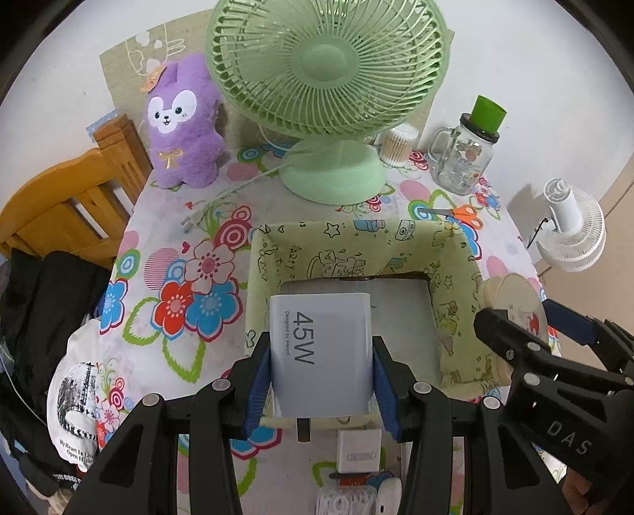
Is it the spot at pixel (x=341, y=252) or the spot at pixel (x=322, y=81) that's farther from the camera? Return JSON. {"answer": "spot at pixel (x=341, y=252)"}
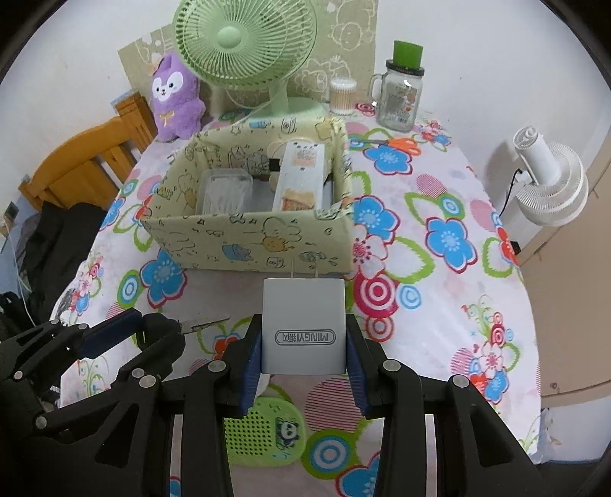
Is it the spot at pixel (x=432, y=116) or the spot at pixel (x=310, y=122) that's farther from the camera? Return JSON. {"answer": "spot at pixel (x=432, y=116)"}
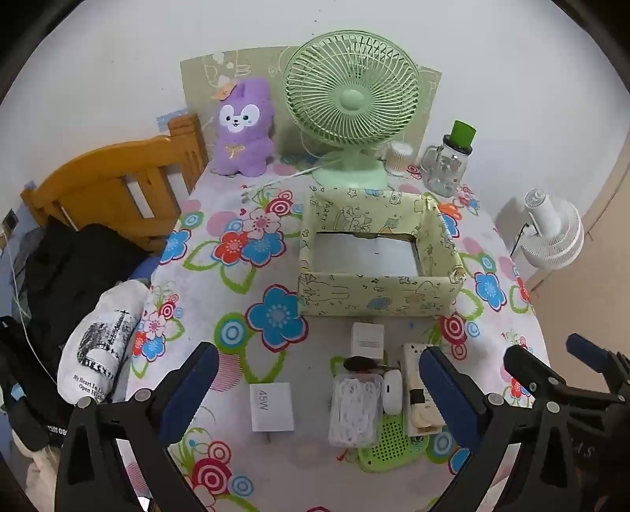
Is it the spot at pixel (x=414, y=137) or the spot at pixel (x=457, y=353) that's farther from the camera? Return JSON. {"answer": "spot at pixel (x=414, y=137)"}
